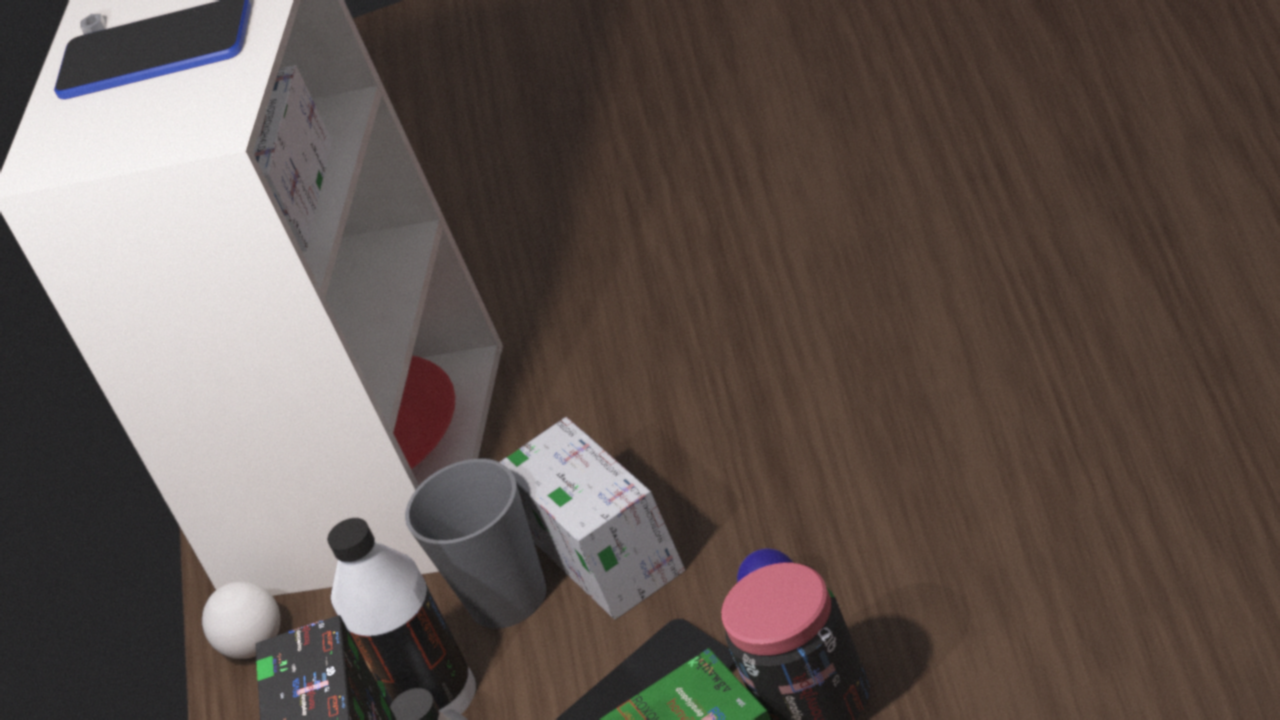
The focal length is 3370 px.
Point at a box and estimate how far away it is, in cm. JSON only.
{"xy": [593, 518], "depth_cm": 235.4}
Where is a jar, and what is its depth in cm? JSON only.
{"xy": [794, 645], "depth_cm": 218.5}
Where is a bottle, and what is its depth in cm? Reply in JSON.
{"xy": [396, 618], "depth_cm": 230.3}
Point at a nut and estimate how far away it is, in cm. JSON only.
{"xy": [92, 23], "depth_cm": 241.7}
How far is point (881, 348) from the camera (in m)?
2.520
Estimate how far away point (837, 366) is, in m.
2.520
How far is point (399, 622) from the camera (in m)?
2.306
